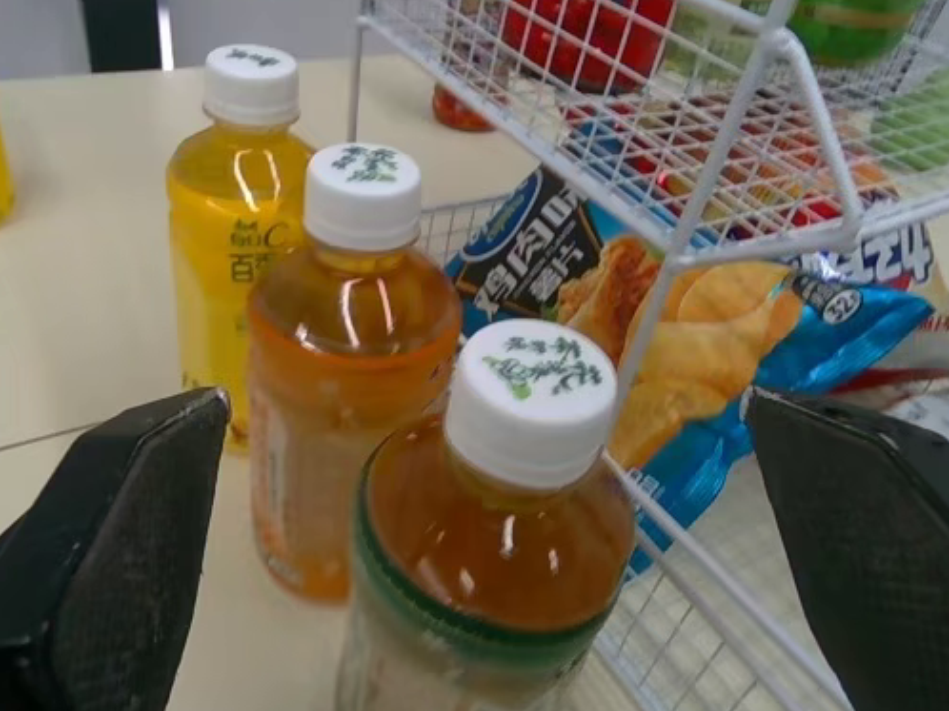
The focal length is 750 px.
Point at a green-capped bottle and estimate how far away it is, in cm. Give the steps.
Location: (494, 517)
Endpoints: (355, 546), (621, 573)
Size in pixels = √((621 − 355)² + (573 − 546)²) = 267 px
Real size ≈ 5.5 cm
Depth = focal length × real size / size in pixels = 750 × 5.5 / 267 = 15.4 cm
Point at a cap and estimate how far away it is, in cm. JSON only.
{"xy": [532, 385], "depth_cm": 13.5}
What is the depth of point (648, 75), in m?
0.248
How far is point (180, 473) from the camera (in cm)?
8.3
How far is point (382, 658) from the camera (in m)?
0.164
